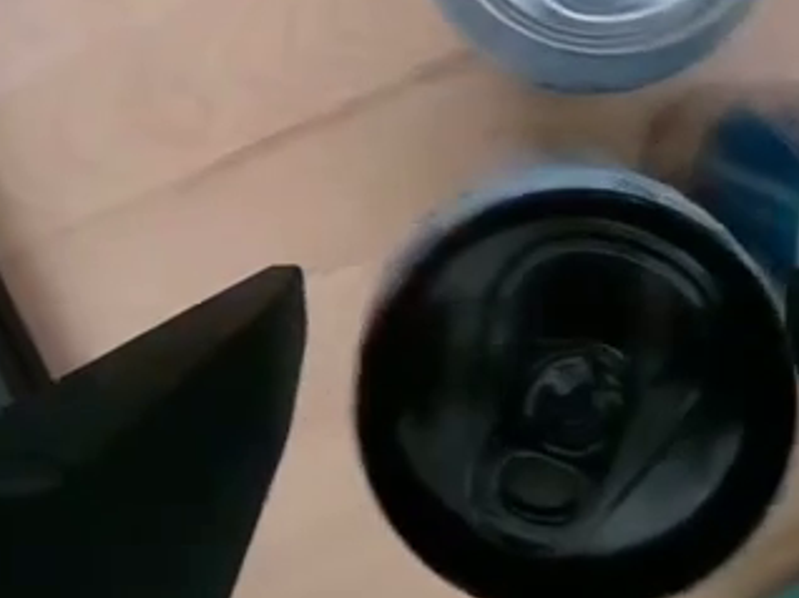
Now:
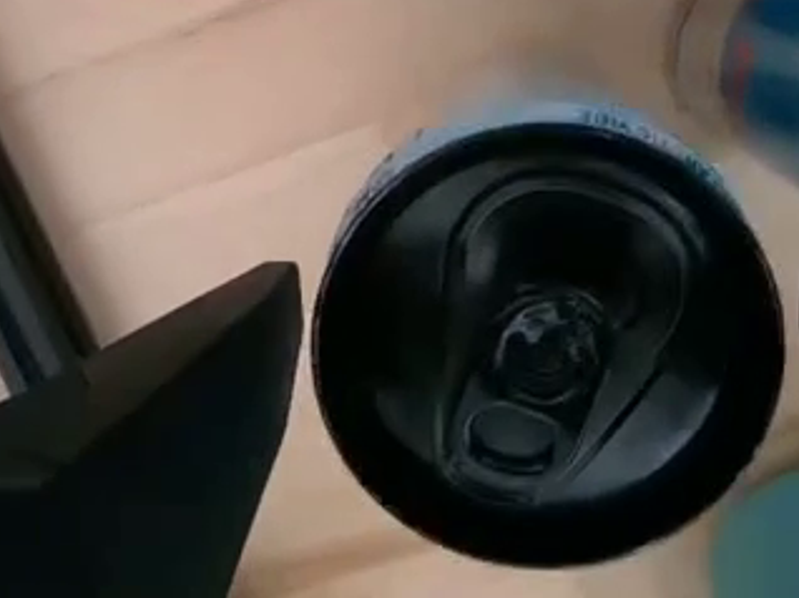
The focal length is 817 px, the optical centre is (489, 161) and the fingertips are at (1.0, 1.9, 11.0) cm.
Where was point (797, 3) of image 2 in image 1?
[750, 146]
